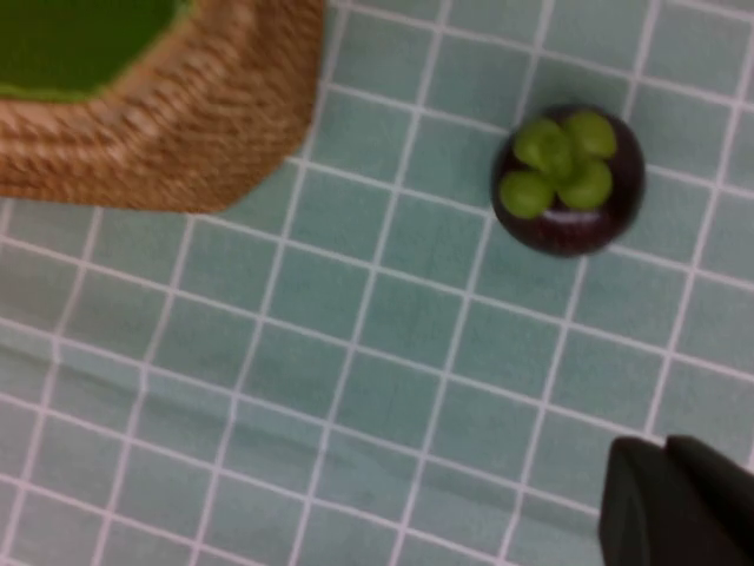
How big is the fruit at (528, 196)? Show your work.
Actual span ≈ 2.2 cm
Opposite edges: (506, 174), (544, 212)
Span in pixels = √((544 - 506)² + (212 - 174)²) = 54 px
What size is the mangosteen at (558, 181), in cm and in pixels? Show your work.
Actual span ≈ 6.2 cm
Opposite edges: (493, 181), (643, 181)
Span in pixels = 643 - 493 = 150 px
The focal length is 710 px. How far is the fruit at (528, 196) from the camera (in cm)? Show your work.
Distance = focal length · actual span / span in pixels = 710 · 2.2 / 54 = 28.9 cm
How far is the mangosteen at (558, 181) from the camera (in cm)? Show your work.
Distance = focal length · actual span / span in pixels = 710 · 6.2 / 150 = 29.3 cm
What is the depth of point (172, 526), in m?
0.343
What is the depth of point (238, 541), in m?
0.340
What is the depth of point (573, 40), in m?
0.335
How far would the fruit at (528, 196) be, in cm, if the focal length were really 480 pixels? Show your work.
Distance = focal length · actual span / span in pixels = 480 · 2.2 / 54 = 19.6 cm
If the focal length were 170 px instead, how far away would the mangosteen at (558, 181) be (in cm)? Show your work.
Distance = focal length · actual span / span in pixels = 170 · 6.2 / 150 = 7.0 cm
